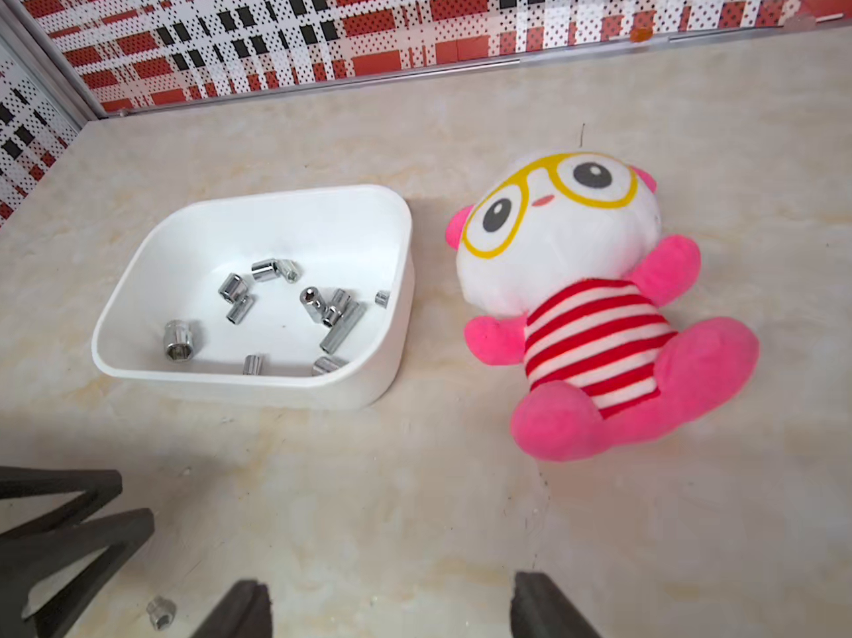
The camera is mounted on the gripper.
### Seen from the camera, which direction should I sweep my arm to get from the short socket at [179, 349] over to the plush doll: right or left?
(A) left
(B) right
B

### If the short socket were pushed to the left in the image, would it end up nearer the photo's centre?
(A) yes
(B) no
B

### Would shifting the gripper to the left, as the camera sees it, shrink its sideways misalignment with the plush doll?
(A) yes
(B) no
B

